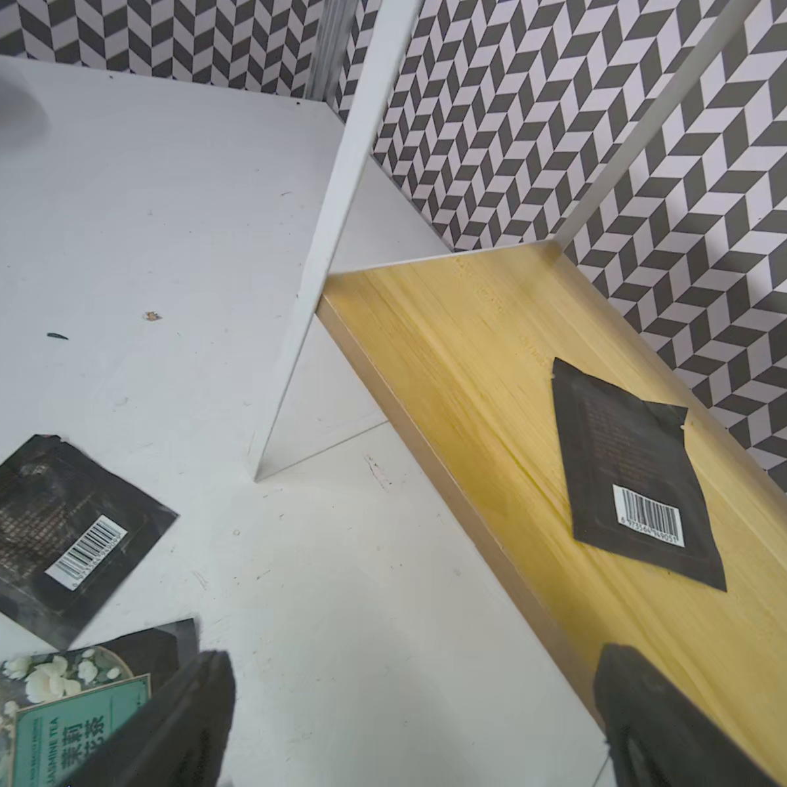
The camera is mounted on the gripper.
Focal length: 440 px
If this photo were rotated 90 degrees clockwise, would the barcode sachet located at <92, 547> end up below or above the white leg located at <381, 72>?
above
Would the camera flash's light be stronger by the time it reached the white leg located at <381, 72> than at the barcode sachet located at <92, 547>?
yes
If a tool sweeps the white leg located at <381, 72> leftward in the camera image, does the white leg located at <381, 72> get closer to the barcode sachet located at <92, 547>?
yes
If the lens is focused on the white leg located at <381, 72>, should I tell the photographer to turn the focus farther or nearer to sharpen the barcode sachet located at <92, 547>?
farther
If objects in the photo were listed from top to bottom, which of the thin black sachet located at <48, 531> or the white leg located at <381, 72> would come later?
the thin black sachet
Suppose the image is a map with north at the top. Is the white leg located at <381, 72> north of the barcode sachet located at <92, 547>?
yes
